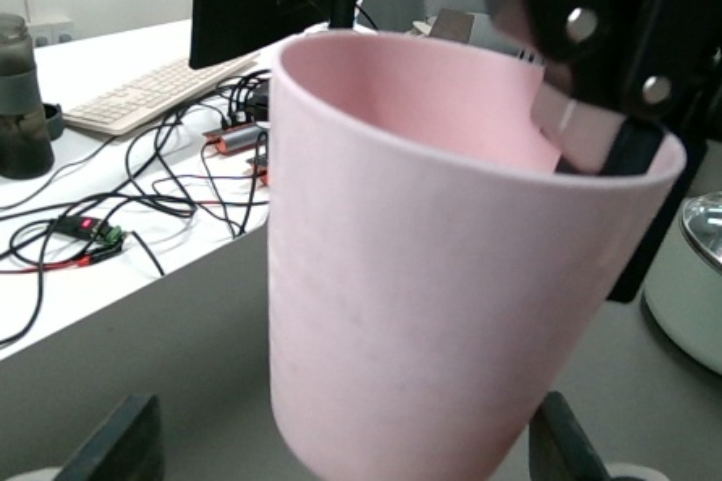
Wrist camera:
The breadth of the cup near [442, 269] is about 6.6 cm.
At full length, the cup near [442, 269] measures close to 10.9 cm.
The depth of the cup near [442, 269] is 10.4 cm.
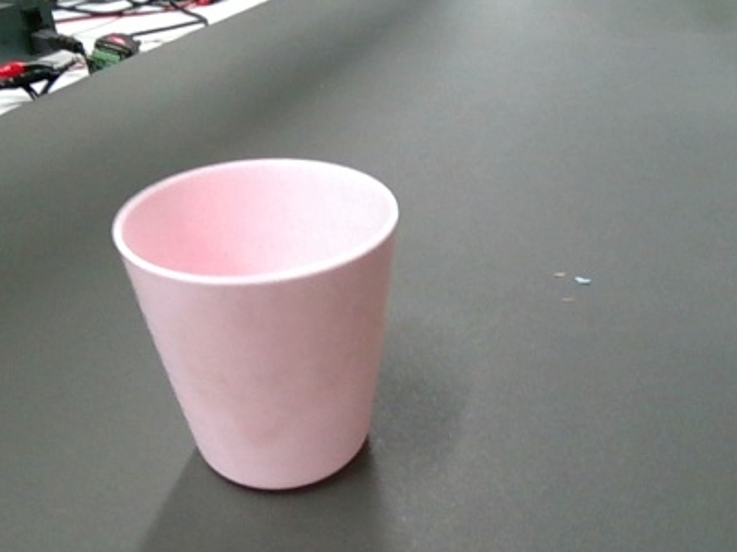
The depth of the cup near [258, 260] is 23.3 cm.
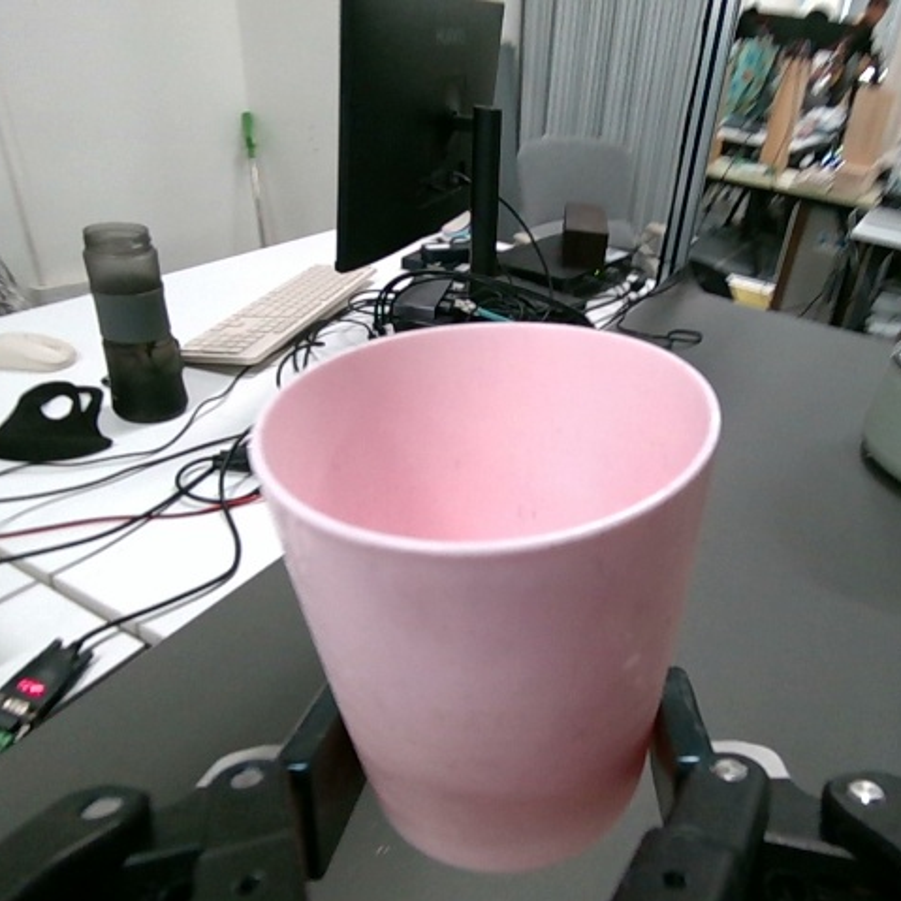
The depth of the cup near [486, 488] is 14.9 cm.
